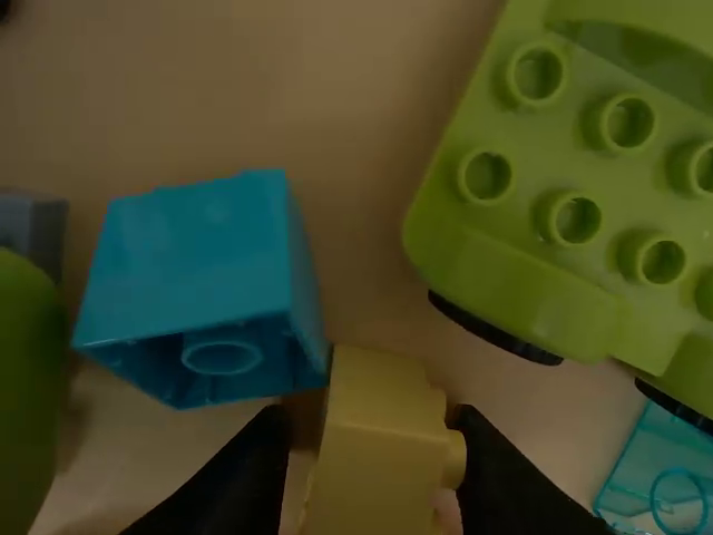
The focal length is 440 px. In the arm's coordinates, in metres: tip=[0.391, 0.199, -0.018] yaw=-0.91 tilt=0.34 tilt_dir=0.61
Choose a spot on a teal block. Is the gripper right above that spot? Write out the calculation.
Teal block: pixel (207, 280)
Where the gripper would land: (368, 429)
Error right in the picture ≈ -0.023 m
Error up in the picture ≈ 0.037 m
Picture right, in the arm's axes = (cos(yaw), sin(yaw)) = (cos(-0.91), sin(-0.91)) = (0.614, -0.790)
Picture up, in the arm's axes = (-sin(yaw), cos(yaw)) = (0.790, 0.614)
Move = error right * picture right + error up * picture up = -0.023 * (0.614, -0.790) + 0.037 * (0.790, 0.614) = (0.015, 0.041) m
Goal = tip + move = (0.391, 0.199) + (0.015, 0.041) = (0.406, 0.240) m
Length of the move = sqrt(0.015^2 + 0.041^2) = 0.044 m
Lined up (within 0.02 m)? 0.044 >= 0.02, so no
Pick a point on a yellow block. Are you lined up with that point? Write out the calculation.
Yellow block: pixel (379, 457)
Where the gripper would land: (368, 429)
Error right in the picture ≈ 0.002 m
Error up in the picture ≈ 0.007 m, ignoring height (the point only appears below the landing spot because of the viewpoint)
Picture right, in the arm's axes = (cos(yaw), sin(yaw)) = (cos(-0.91), sin(-0.91)) = (0.614, -0.790)
Picture up, in the arm's axes = (-sin(yaw), cos(yaw)) = (0.790, 0.614)
Move = error right * picture right + error up * picture up = 0.002 * (0.614, -0.790) + 0.007 * (0.790, 0.614) = (0.007, 0.003) m
Goal = tip + move = (0.391, 0.199) + (0.007, 0.003) = (0.398, 0.202) m
Length of the move = sqrt(0.007^2 + 0.003^2) = 0.008 m
Lined up (within 0.02 m)? 0.008 < 0.02, so yes
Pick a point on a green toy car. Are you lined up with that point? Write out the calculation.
Green toy car: pixel (557, 213)
Where the gripper would land: (368, 429)
Error right in the picture ≈ 0.030 m
Error up in the picture ≈ 0.046 m
Picture right, in the arm's axes = (cos(yaw), sin(yaw)) = (cos(-0.91), sin(-0.91)) = (0.614, -0.790)
Picture up, in the arm's axes = (-sin(yaw), cos(yaw)) = (0.790, 0.614)
Move = error right * picture right + error up * picture up = 0.030 * (0.614, -0.790) + 0.046 * (0.790, 0.614) = (0.055, 0.005) m
Goal = tip + move = (0.391, 0.199) + (0.055, 0.005) = (0.446, 0.204) m
Length of the move = sqrt(0.055^2 + 0.005^2) = 0.055 m
Lined up (within 0.02 m)? 0.055 >= 0.02, so no
